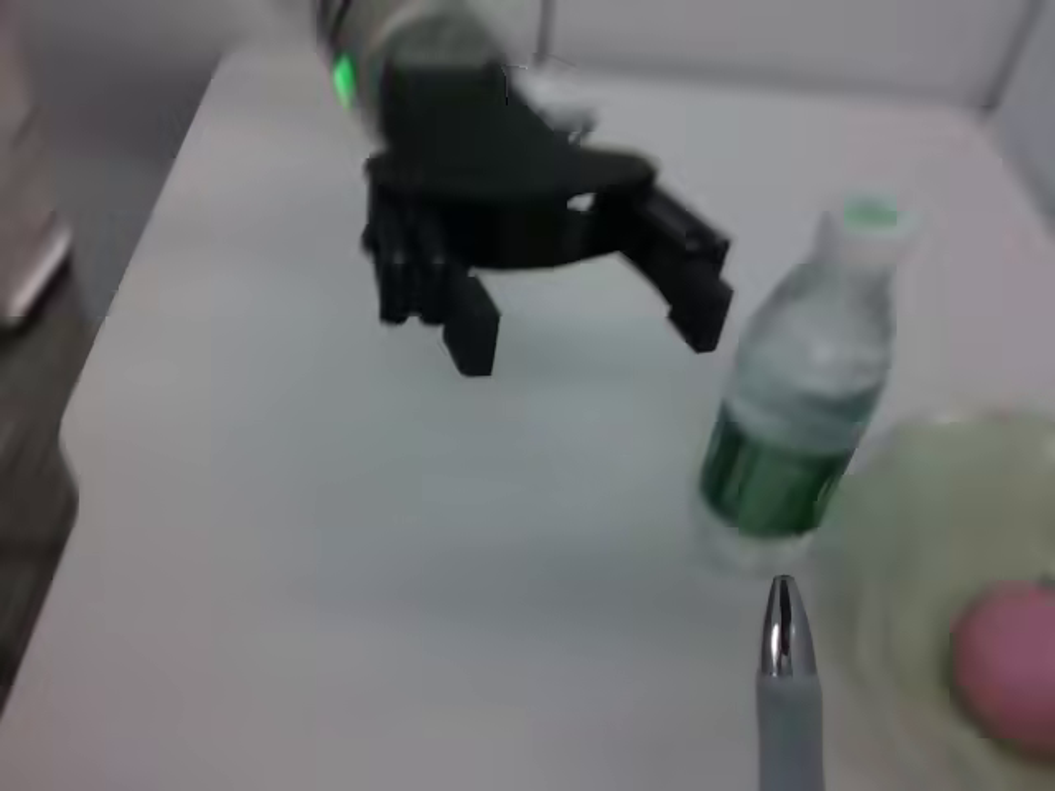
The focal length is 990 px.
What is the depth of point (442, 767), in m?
0.380
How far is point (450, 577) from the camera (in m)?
0.440
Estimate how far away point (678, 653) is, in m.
0.424
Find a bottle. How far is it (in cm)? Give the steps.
Location: (815, 350)
Endpoints: (737, 353), (875, 408)
Span in pixels = sqrt((875 - 737)**2 + (408 - 353)**2) = 149 px
Actual span ~ 5.7 cm
Depth = focal length * actual span / span in pixels = 990 * 5.7 / 149 = 37.9 cm
